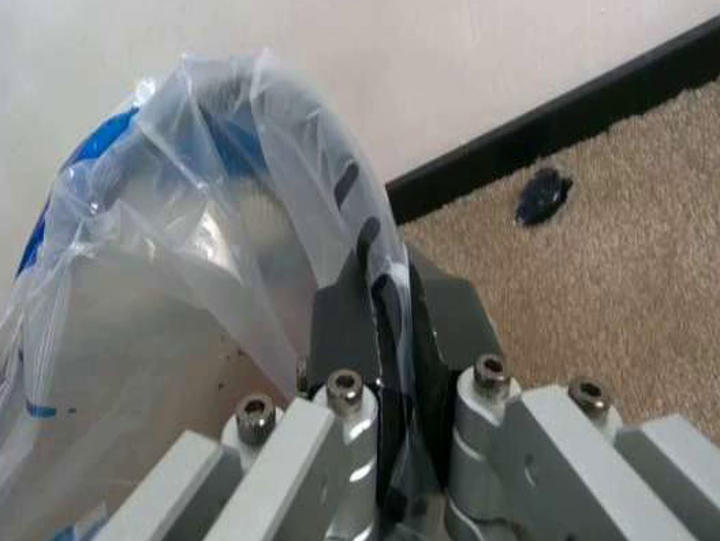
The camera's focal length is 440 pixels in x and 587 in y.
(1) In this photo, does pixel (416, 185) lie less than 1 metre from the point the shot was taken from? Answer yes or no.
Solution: yes
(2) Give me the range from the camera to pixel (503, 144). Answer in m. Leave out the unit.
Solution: 0.474
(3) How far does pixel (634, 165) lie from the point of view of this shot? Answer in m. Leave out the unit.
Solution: 0.434
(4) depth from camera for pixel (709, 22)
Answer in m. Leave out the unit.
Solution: 0.410
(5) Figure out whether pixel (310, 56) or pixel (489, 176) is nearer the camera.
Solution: pixel (310, 56)
